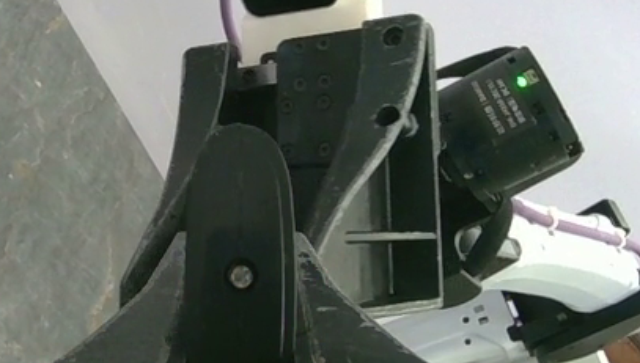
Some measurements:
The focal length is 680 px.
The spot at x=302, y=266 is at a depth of 116 millimetres.
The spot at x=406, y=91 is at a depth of 225 millimetres.
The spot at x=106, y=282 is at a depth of 664 millimetres.
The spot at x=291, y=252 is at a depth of 88 millimetres.
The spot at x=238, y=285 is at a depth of 87 millimetres.
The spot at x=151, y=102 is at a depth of 884 millimetres.
